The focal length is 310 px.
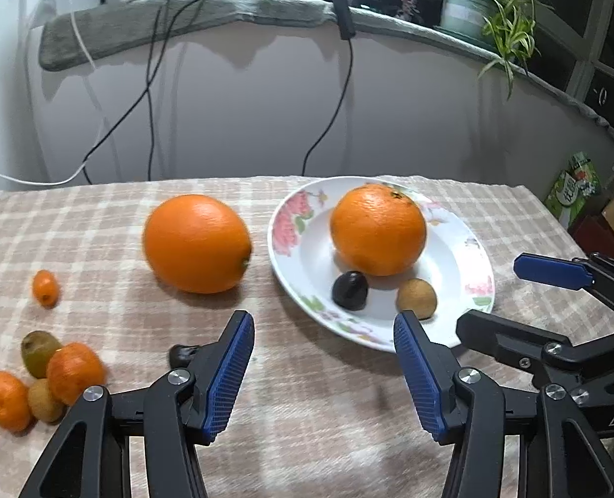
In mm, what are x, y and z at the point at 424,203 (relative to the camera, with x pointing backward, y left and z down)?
(-274, -111, -42)

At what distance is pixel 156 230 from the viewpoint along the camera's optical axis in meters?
0.17

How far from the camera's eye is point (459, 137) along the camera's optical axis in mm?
507

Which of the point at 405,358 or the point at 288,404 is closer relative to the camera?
the point at 405,358

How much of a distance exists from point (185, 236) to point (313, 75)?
13.21 inches

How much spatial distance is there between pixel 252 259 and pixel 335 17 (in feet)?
1.09

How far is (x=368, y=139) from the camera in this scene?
1.593ft

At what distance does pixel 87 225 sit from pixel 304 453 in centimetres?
25.7

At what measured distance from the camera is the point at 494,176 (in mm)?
596

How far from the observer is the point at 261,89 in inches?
15.43

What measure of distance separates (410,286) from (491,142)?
513 mm

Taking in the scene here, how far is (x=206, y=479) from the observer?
0.12 meters

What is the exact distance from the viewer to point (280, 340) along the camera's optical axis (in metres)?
0.19

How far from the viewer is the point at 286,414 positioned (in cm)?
15.6

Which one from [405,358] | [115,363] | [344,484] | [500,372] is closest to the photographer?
[405,358]

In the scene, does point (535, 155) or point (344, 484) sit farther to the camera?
point (535, 155)

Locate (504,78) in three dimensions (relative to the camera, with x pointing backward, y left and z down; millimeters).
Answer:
(-420, -365, -317)

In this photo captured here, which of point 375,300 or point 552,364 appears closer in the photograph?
point 552,364

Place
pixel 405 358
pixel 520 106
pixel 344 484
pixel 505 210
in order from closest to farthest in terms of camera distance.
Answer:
pixel 405 358 < pixel 344 484 < pixel 505 210 < pixel 520 106

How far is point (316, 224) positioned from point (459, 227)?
129mm

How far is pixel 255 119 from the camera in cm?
42.5

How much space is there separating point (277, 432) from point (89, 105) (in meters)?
0.48

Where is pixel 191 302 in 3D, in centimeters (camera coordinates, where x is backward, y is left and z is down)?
(-20.0, 8.0, 3.7)
